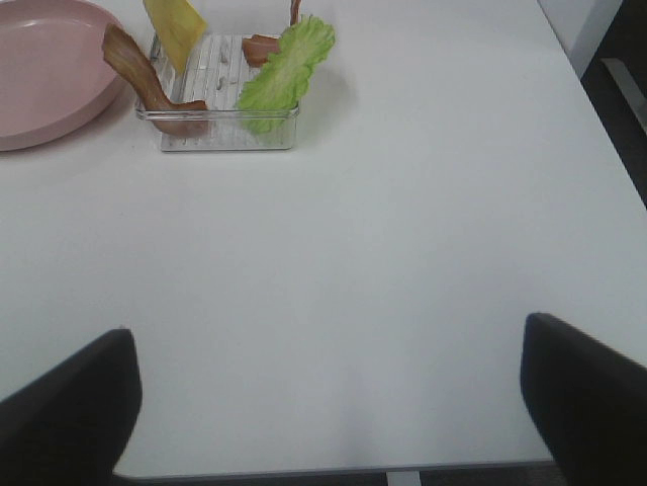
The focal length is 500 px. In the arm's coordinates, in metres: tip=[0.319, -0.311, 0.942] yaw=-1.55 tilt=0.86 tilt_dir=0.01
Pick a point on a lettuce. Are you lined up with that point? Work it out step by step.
Lettuce: pixel (287, 66)
Going straight down, the gripper lands at: (308, 445)
Gap right in the picture: about -0.022 m
Gap up in the picture: about 0.300 m
Picture right, in the arm's axes = (cos(yaw), sin(yaw)) = (cos(-1.55), sin(-1.55)) = (0.021, -1.000)
Picture up, in the arm's axes = (-sin(yaw), cos(yaw)) = (1.000, 0.021)
Move = gap right * picture right + gap up * picture up = -0.022 * (0.021, -1.000) + 0.300 * (1.000, 0.021) = (0.300, 0.028) m
New position = tip + move = (0.319, -0.311) + (0.300, 0.028) = (0.619, -0.283) m
Distance to move = sqrt(0.300^2 + 0.028^2) = 0.301 m
Lined up (within 0.02 m)? 0.301 >= 0.02, so no
